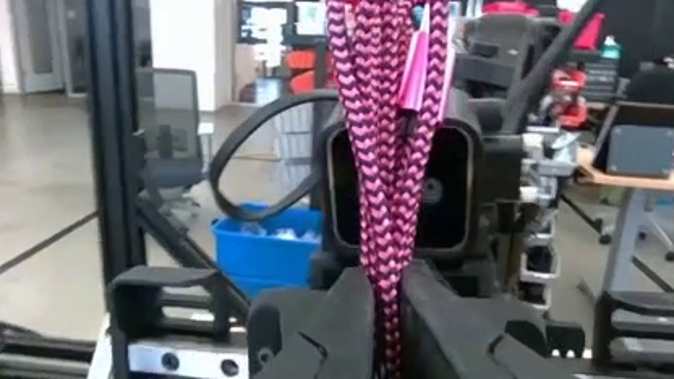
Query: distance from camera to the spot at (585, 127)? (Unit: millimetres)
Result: Somewhere near 2162 millimetres.
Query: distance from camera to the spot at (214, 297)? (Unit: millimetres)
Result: Somewhere near 167 millimetres.
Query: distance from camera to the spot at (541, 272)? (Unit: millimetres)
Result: Somewhere near 2202 millimetres.
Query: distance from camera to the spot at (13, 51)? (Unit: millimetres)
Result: Somewhere near 4877 millimetres.
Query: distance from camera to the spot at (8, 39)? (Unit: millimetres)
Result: Somewhere near 4844 millimetres.
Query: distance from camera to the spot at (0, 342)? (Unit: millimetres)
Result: Somewhere near 605 millimetres.
